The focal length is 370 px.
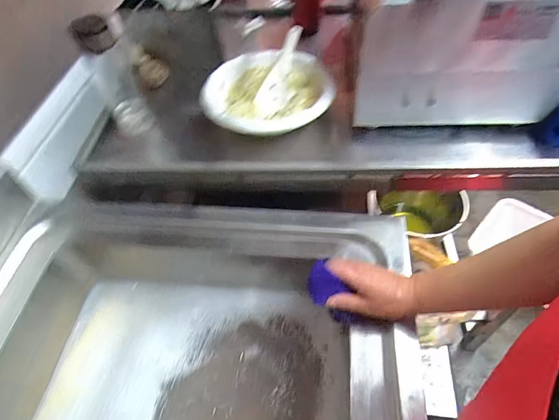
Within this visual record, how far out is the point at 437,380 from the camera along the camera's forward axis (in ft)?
3.85

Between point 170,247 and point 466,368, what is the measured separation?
3.508 feet

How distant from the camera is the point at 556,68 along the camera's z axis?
1.881 feet

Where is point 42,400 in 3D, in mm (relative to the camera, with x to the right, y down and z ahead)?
(-429, 345, 679)

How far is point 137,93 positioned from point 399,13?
1.551ft

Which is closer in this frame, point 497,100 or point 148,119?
point 497,100

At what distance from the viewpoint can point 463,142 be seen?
667mm

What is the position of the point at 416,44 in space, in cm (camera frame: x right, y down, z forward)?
(21.4, -25.9, 58.5)

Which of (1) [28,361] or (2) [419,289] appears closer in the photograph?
(2) [419,289]

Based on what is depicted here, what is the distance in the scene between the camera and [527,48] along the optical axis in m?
0.54

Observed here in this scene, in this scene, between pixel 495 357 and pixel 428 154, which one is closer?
pixel 428 154

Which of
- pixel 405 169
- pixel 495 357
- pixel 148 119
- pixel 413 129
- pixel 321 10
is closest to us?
pixel 405 169

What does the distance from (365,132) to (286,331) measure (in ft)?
1.27

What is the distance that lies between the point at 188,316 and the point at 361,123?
1.558ft

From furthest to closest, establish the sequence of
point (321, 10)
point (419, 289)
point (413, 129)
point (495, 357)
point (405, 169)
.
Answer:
1. point (495, 357)
2. point (321, 10)
3. point (413, 129)
4. point (405, 169)
5. point (419, 289)

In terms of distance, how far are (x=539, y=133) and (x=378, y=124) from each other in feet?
0.88

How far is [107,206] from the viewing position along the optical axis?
67.9cm

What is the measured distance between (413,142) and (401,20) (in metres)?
0.22

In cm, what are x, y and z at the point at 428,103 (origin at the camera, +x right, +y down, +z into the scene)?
(24.7, -17.7, 62.0)

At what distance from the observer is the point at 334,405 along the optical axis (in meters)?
0.60

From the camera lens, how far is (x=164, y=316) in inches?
27.58

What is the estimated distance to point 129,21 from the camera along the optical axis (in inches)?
30.83

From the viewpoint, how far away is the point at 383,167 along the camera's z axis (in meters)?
0.60
